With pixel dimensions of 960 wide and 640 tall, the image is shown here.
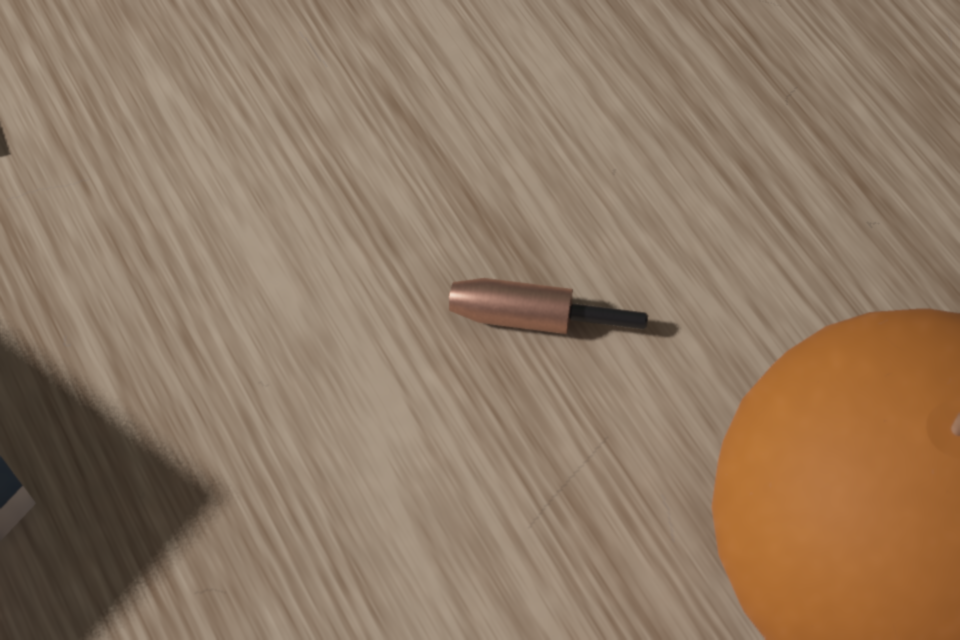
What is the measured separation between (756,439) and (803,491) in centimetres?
1.6

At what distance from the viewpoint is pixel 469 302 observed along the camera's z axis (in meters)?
0.357

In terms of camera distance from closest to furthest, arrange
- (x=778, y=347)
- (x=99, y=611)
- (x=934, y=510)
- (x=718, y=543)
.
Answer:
(x=934, y=510), (x=718, y=543), (x=99, y=611), (x=778, y=347)

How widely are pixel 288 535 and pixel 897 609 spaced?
135 millimetres

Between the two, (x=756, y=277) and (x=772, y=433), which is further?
(x=756, y=277)

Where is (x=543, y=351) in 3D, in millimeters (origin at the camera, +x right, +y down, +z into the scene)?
(15, 7, 360)

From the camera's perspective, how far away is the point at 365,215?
0.380 m

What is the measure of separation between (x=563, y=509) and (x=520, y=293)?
51 millimetres

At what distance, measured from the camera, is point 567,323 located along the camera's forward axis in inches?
14.01

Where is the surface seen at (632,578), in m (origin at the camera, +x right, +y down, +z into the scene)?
(0.033, 0.055, 0.333)

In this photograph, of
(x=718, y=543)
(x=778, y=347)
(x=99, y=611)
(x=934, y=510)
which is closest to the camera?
(x=934, y=510)

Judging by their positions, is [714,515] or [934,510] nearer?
[934,510]

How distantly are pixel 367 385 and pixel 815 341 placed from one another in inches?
4.30

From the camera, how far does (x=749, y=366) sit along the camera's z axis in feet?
1.169

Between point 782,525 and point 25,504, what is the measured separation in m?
0.166

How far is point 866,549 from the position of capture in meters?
0.267

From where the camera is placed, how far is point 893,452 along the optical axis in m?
0.269

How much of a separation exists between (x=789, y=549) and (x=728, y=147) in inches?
5.44

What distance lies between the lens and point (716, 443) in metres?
0.347

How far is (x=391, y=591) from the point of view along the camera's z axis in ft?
1.093

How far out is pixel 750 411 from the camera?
0.294 meters

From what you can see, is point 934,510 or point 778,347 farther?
point 778,347

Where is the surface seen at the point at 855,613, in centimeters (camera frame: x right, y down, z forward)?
(6.5, 5.1, 27.0)
